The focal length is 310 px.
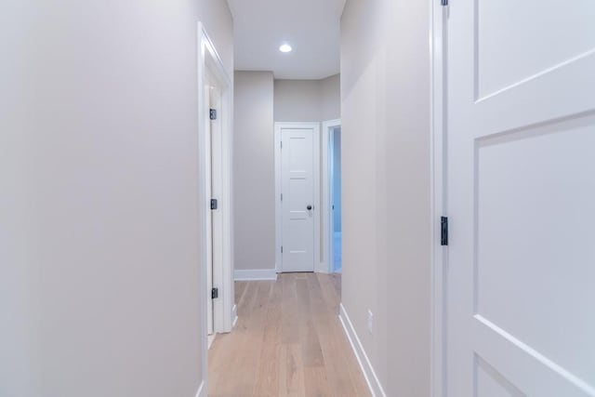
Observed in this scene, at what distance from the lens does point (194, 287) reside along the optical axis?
169cm

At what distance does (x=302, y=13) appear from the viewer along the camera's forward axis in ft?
9.55

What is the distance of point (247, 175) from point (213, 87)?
5.87ft

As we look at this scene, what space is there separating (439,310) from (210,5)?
7.30 feet

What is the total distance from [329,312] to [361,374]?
3.57ft

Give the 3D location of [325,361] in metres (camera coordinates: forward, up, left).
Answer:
(2.21, -1.15, -0.20)

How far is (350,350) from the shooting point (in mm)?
2342

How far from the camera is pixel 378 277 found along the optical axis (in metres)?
1.75

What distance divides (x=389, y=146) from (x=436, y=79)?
0.54 meters

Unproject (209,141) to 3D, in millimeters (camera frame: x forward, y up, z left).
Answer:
(2641, 479, 742)

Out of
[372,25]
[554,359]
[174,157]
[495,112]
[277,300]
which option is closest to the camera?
[554,359]

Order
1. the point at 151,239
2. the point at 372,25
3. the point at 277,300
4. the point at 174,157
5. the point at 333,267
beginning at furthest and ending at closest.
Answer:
the point at 333,267 > the point at 277,300 > the point at 372,25 > the point at 174,157 > the point at 151,239

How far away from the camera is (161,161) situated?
4.14ft

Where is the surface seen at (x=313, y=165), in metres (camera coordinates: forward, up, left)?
(4.69, 0.49, -0.24)

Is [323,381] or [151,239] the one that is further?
[323,381]

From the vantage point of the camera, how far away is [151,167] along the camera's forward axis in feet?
3.81

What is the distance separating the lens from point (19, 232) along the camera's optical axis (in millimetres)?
592

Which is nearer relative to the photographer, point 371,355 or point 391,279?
point 391,279

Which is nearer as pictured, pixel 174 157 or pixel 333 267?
pixel 174 157

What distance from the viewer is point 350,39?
8.21 feet

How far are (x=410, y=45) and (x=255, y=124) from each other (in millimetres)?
3164

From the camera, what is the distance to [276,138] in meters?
4.66

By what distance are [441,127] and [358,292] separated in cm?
151
